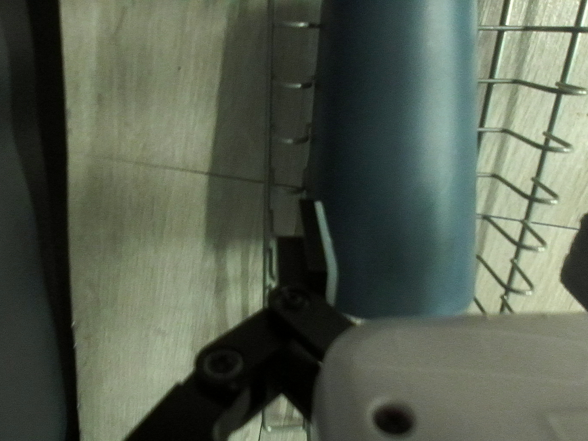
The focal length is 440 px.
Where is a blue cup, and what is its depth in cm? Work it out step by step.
Pixel: (400, 147)
Endpoints: (310, 159), (476, 159)
Span in the image = 476 − 310 = 166 px
Physical span ≈ 7.5 cm
Depth = focal length × physical span ÷ span in the image = 440 × 7.5 ÷ 166 = 19.9 cm
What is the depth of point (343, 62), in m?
0.189
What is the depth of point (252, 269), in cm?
31.1
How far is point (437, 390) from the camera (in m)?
0.069
